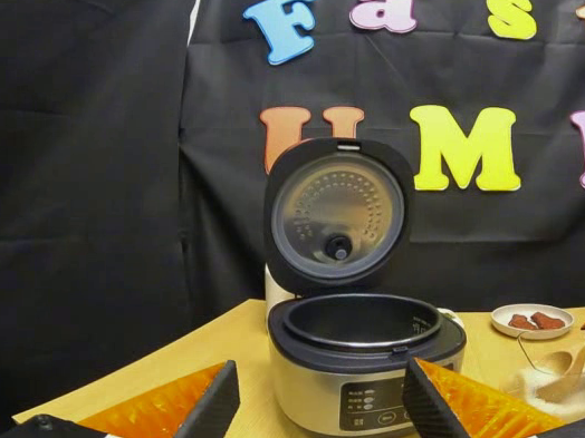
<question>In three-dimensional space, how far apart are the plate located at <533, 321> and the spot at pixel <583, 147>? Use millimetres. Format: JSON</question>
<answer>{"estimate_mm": 623}</answer>
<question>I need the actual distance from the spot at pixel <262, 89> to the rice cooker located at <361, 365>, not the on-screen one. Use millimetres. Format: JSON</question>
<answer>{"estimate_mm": 961}</answer>
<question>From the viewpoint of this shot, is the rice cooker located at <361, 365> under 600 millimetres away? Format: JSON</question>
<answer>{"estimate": true}</answer>
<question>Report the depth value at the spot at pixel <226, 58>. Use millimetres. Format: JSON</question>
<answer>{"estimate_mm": 1051}</answer>
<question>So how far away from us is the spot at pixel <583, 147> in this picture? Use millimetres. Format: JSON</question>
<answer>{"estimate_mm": 767}</answer>
